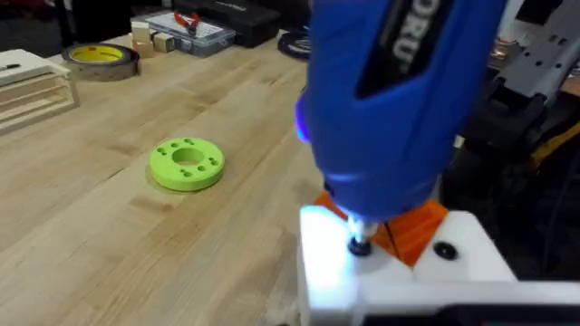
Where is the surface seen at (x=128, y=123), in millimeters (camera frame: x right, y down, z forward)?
(-228, -61, 473)

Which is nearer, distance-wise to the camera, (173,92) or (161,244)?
(161,244)

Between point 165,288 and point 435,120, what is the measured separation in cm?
27.9

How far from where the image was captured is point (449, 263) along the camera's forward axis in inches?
4.85

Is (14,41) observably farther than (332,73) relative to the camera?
Yes

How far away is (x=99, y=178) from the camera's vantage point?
380mm

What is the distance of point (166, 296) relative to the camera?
0.284 m

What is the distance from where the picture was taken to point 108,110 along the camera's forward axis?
1.611ft

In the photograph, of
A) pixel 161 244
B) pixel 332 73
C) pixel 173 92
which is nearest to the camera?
pixel 332 73

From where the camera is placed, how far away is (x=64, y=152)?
40.4 centimetres

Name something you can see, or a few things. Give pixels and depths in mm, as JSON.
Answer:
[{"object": "bright green round disc", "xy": [185, 165], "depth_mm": 419}, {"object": "yellow tape roll", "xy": [95, 58], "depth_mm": 583}, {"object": "white slatted rack", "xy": [32, 86], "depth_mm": 442}, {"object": "white angular plastic holder", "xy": [363, 272], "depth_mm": 119}]

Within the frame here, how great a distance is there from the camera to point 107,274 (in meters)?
0.290

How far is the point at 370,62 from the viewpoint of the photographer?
0.081m

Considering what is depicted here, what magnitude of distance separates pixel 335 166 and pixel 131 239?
0.289 meters

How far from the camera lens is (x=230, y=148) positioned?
0.468m

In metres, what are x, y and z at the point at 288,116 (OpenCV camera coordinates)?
(0.002, -0.087, 0.571)

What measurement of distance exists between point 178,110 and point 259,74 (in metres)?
0.225
